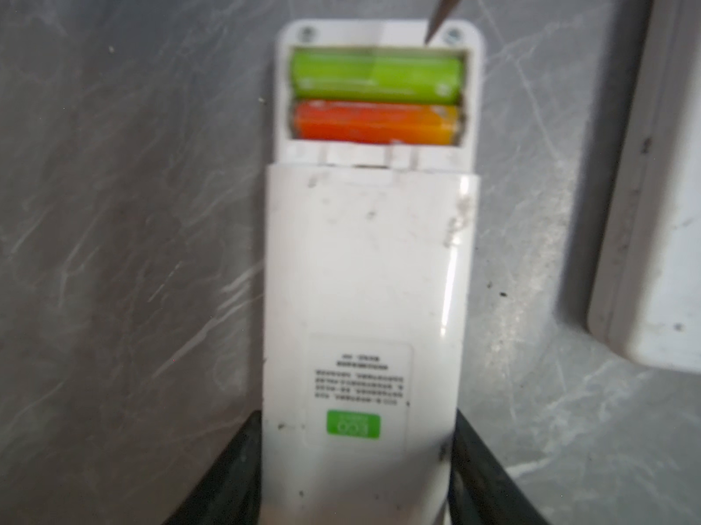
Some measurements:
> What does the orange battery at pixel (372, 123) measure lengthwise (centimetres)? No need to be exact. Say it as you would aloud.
Four centimetres
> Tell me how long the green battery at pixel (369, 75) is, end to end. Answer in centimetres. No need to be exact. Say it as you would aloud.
Four centimetres
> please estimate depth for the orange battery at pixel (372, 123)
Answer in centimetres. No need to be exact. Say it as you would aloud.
Eight centimetres
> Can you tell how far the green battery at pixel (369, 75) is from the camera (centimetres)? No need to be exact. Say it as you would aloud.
Eight centimetres
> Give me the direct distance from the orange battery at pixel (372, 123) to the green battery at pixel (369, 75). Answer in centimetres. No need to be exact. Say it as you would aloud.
One centimetre
